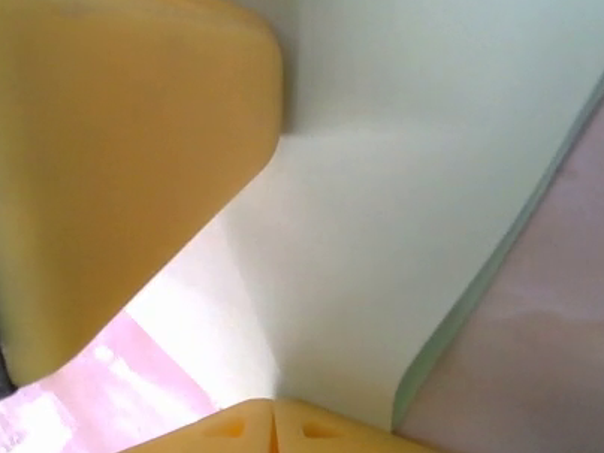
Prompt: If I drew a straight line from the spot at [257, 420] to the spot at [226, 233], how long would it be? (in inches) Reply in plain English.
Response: The distance from the spot at [257, 420] to the spot at [226, 233] is 1in.

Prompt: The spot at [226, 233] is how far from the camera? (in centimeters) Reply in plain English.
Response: The spot at [226, 233] appears at a camera distance of 9cm.

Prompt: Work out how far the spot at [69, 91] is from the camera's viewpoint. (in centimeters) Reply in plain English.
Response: The distance from the camera to the spot at [69, 91] is 4cm.

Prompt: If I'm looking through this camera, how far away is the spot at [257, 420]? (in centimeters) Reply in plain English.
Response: From where the picture was taken, the spot at [257, 420] is about 8cm away.

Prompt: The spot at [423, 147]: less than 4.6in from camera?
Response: Yes

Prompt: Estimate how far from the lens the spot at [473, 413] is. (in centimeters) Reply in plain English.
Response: The spot at [473, 413] has a depth from the camera of 7cm.

